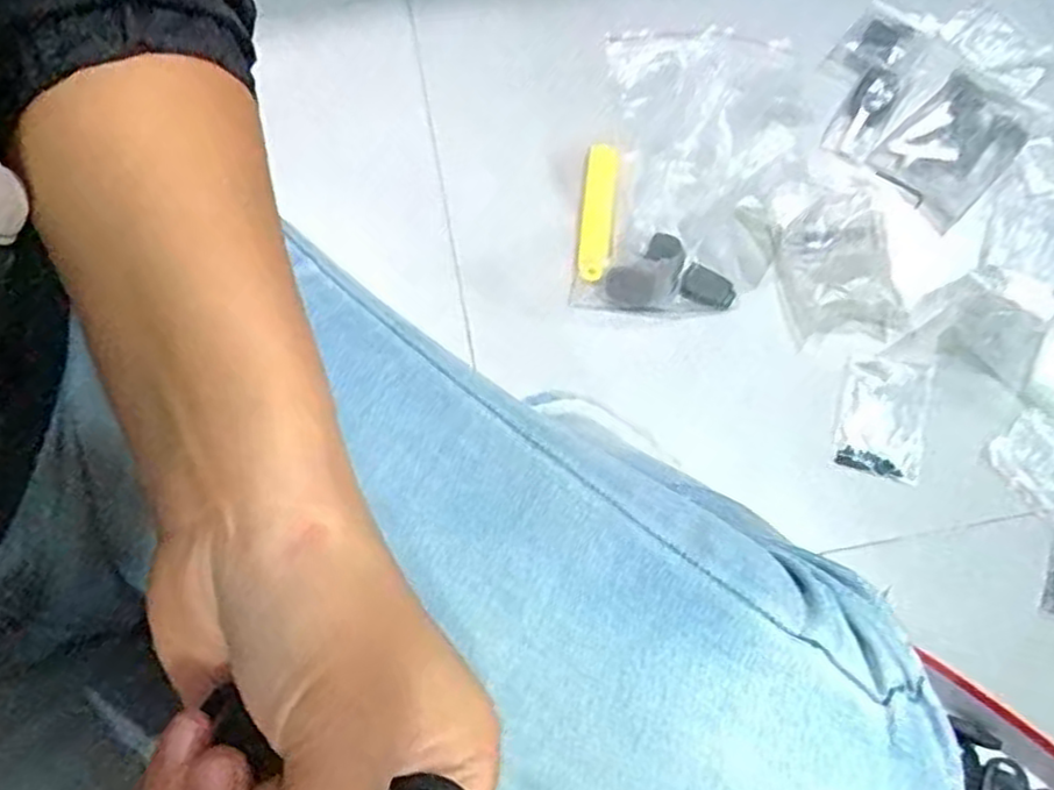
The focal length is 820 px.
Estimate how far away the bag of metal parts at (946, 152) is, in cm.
70.9
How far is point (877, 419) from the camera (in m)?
0.65
